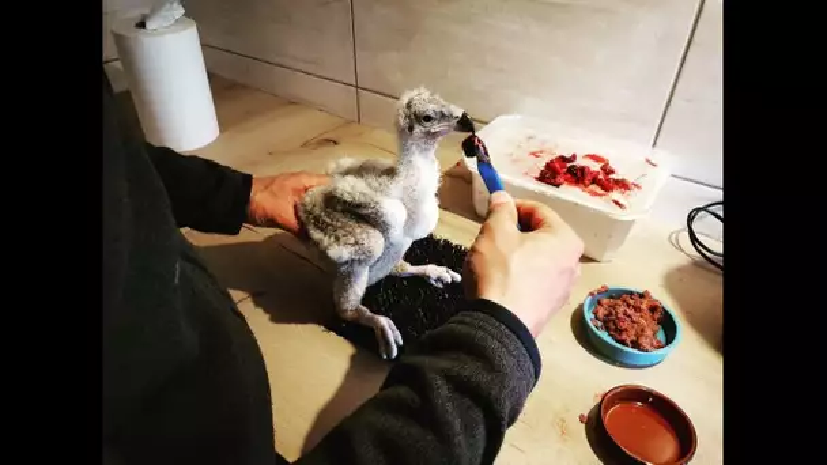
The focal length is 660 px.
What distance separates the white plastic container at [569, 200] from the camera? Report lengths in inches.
29.9
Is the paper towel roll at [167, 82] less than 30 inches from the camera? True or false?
false
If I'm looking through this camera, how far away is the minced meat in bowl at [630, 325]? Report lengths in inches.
26.9
